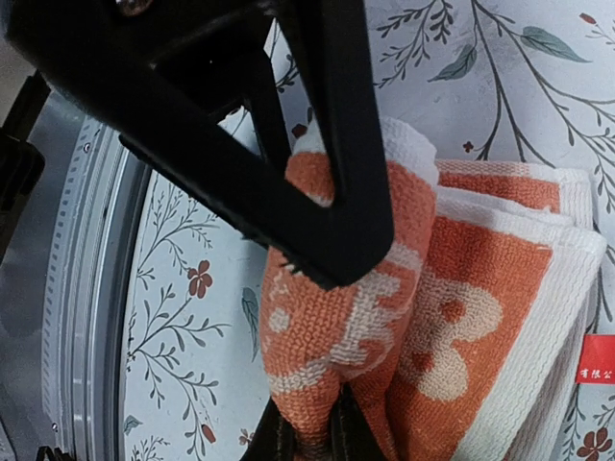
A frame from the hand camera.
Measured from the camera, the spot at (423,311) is 9.5 centimeters away.
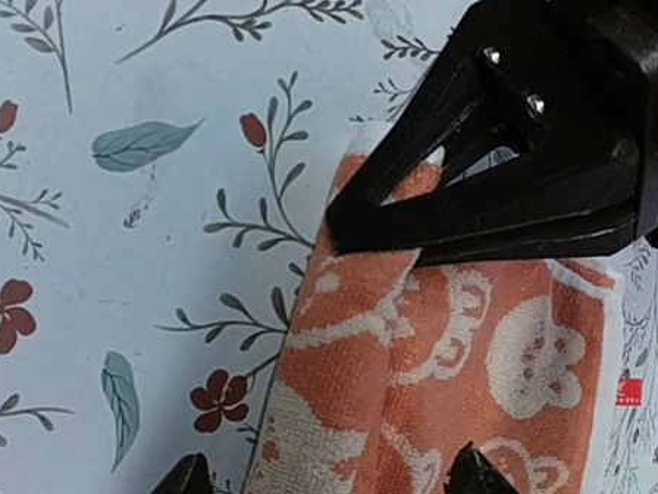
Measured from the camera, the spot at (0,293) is 10.3 centimeters away.
